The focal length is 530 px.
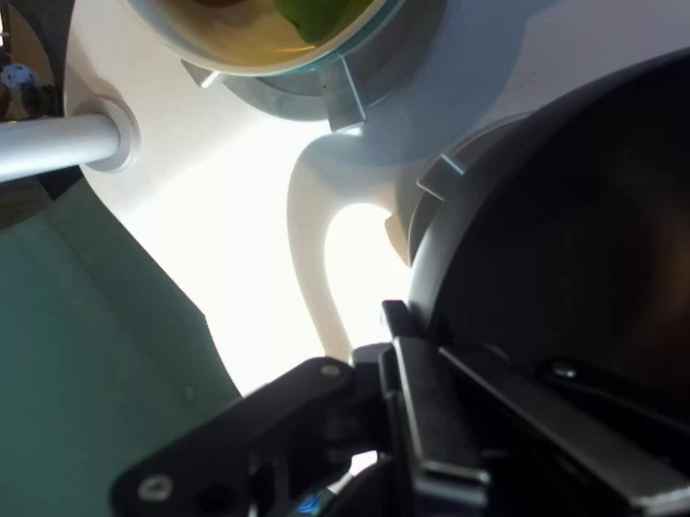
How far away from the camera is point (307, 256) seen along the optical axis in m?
0.296

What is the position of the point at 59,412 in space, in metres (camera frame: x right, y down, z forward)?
(-0.597, 0.322, 1.067)

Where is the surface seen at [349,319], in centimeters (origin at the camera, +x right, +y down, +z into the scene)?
(0.2, 3.5, 30.3)

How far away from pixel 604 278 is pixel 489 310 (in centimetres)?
4.8

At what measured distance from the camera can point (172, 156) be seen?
290 millimetres

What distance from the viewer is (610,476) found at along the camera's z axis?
7.8 cm

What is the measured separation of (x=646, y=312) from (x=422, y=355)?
0.145 m

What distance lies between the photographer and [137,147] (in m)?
0.289

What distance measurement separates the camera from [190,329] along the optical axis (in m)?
1.200

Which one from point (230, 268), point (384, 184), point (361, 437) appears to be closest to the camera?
point (361, 437)

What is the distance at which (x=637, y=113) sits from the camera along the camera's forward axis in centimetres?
17.5

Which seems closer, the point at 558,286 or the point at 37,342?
the point at 558,286

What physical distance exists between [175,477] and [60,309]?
1.212 metres

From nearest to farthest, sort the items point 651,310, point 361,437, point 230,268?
1. point 361,437
2. point 651,310
3. point 230,268

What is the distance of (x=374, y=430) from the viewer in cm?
12.2

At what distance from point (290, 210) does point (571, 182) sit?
142mm

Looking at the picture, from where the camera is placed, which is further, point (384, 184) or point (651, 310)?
point (384, 184)

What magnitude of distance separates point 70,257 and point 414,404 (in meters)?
1.266

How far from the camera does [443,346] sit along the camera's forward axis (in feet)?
0.464

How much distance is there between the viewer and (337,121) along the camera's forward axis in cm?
24.2

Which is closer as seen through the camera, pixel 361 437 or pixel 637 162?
pixel 361 437

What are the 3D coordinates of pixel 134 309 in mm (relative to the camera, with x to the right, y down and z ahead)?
(-498, 121, 1215)

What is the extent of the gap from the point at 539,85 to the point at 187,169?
0.184m
